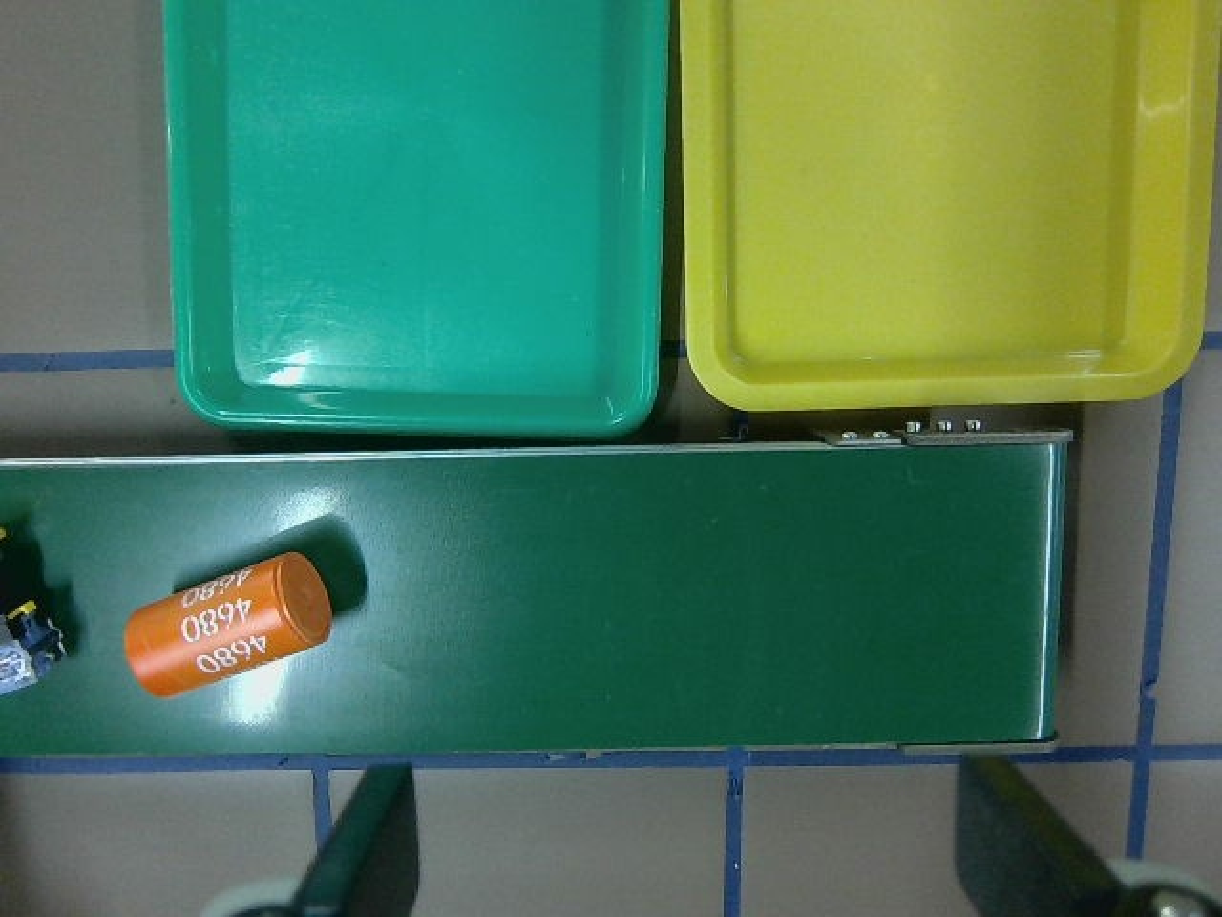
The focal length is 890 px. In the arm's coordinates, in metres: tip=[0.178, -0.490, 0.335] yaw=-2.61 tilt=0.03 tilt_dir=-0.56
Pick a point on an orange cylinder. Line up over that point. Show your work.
Orange cylinder: at (260, 612)
Going straight down, the gripper lands at: (650, 532)
Offset right in the image ≈ -0.179 m
Offset up in the image ≈ -0.028 m
Image right, in the arm's axes = (cos(yaw), sin(yaw)) = (cos(-2.61), sin(-2.61)) = (-0.862, -0.507)
Image up, in the arm's axes = (-sin(yaw), cos(yaw)) = (0.507, -0.862)
Move = offset right × image right + offset up × image up = -0.179 × (-0.862, -0.507) + (-0.028) × (0.507, -0.862) = (0.140, 0.115) m
New position = tip + move = (0.178, -0.490) + (0.140, 0.115) = (0.318, -0.375) m
Length of the move = √(0.140² + 0.115²) = 0.181 m
Lined up already (within 0.02 m)? 0.181 ≥ 0.02, so no
